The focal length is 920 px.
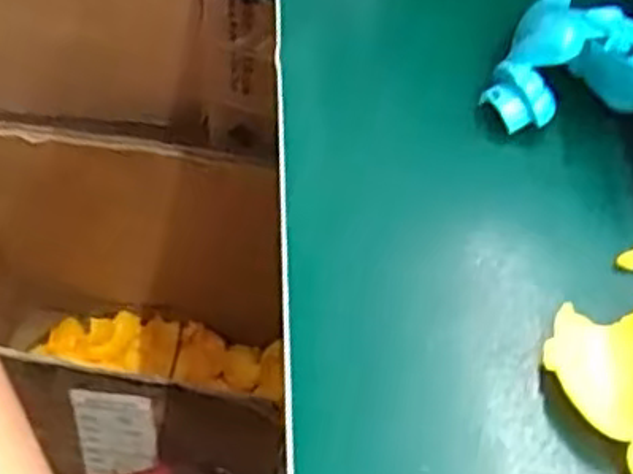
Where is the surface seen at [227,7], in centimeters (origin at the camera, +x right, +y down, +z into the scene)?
(-7.5, -19.1, 75.6)

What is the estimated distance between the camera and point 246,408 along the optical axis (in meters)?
0.663

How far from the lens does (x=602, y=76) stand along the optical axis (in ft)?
1.137

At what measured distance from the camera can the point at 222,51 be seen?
0.794m

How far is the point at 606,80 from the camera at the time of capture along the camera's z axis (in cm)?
34.4

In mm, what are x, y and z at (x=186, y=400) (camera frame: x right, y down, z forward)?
(-97, 121, 677)

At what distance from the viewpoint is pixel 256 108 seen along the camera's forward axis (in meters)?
0.835

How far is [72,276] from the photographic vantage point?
1.034 meters

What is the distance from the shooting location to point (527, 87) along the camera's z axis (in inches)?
13.77

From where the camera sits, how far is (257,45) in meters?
0.764

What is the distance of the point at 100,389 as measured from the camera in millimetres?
692
